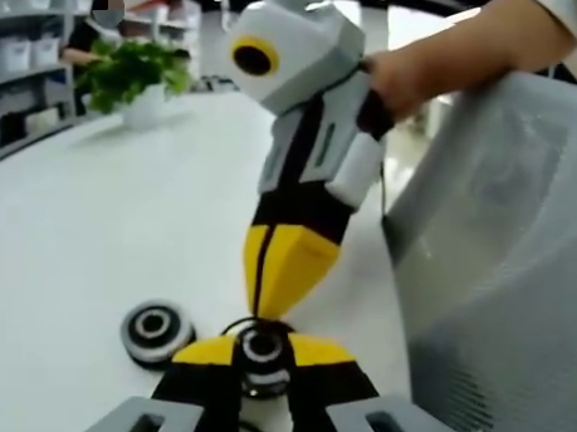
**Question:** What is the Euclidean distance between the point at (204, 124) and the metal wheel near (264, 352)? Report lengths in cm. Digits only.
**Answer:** 66.4

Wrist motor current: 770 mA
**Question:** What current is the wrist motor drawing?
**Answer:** The wrist motor is drawing 770 mA.

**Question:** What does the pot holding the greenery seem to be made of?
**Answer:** White plastic or ceramic.

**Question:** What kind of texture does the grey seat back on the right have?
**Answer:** It has a fine, woven mesh texture.

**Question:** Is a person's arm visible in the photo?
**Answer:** Yes, at the upper right.

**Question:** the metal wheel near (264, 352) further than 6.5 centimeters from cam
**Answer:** Yes.

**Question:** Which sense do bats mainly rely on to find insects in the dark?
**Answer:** Most insect-eating bats rely on hearing, using echolocation to find their prey.

